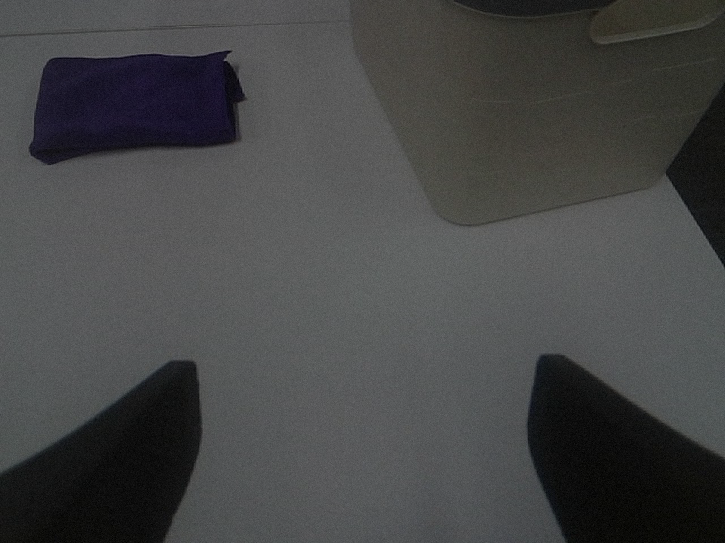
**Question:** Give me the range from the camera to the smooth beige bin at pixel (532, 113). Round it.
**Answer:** 0.37 m

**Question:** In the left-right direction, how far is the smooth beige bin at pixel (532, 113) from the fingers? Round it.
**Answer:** Right 0.12 m

